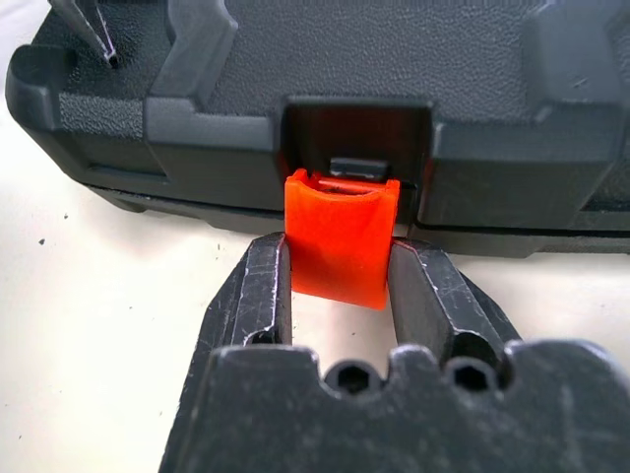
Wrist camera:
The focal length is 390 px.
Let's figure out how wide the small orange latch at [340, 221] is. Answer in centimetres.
2.7
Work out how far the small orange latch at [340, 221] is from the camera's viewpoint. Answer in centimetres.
9.6
